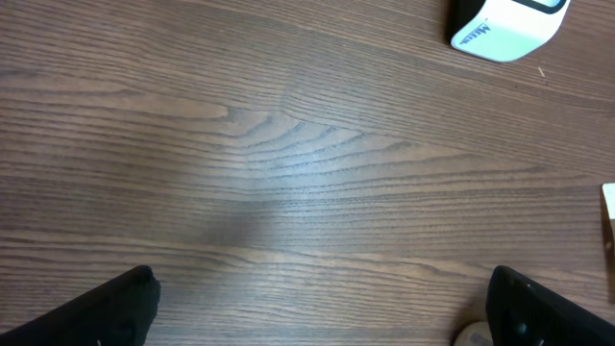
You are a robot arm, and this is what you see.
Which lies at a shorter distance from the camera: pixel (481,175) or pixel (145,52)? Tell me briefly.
Between pixel (481,175) and pixel (145,52), the one that comes first in depth is pixel (145,52).

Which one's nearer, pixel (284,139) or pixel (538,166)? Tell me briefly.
Looking at pixel (284,139) and pixel (538,166), what sits nearer the lens is pixel (284,139).

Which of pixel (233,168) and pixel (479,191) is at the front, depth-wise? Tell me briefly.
Of pixel (233,168) and pixel (479,191), the lower depth value goes to pixel (233,168).

